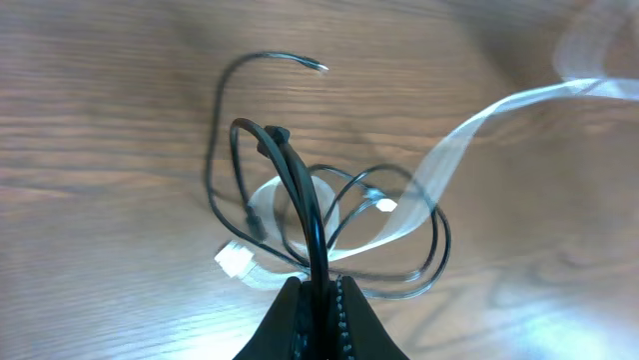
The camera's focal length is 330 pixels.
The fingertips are 24 centimetres off the tabletop.
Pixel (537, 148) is 0 centimetres above the tabletop.
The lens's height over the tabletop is 33 centimetres.
